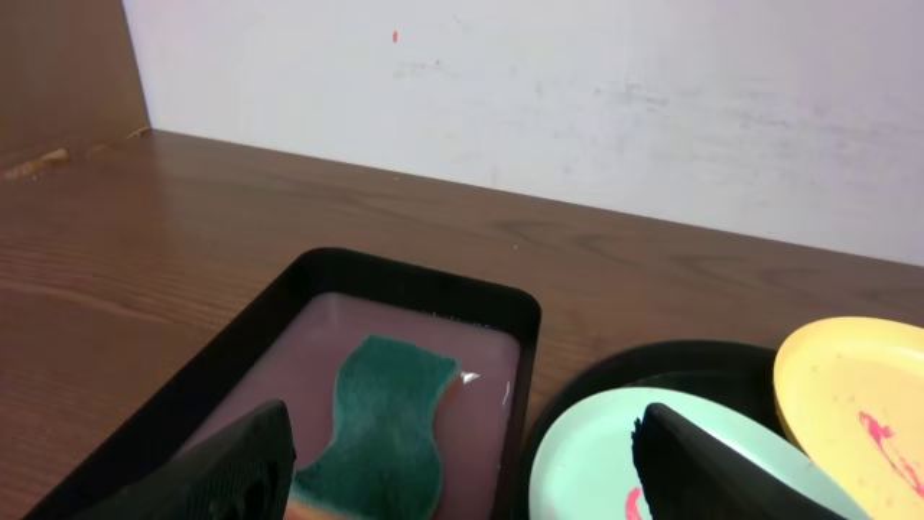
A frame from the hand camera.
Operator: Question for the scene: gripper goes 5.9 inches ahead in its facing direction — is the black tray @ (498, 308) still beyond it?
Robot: Yes.
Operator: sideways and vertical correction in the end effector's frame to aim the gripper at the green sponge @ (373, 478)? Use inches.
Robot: Left 1.7 inches and down 4.8 inches.
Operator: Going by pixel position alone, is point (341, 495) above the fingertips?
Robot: No.
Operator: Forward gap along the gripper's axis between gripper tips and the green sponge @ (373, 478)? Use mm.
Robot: 85 millimetres.
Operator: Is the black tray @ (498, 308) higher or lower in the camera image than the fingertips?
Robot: Higher.
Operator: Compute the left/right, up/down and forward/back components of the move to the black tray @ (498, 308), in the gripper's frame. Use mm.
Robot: Right 26 millimetres, down 119 millimetres and forward 237 millimetres.
